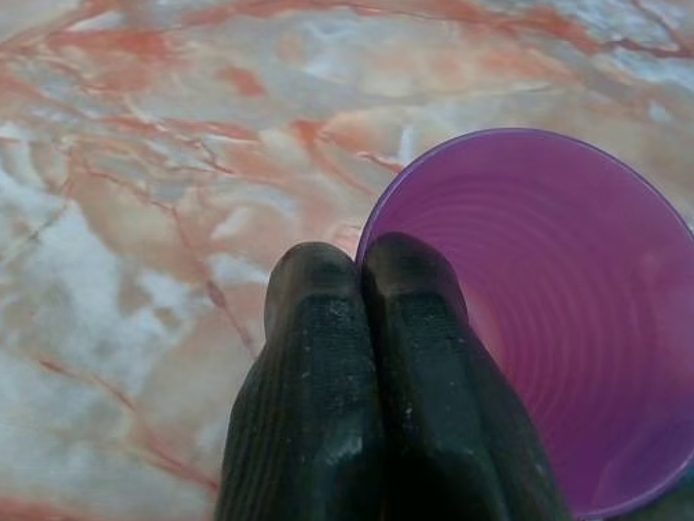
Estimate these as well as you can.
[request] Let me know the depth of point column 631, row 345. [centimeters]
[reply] 13.3 cm.
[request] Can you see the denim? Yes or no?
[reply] No.
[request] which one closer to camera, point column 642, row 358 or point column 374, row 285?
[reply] Point column 374, row 285.
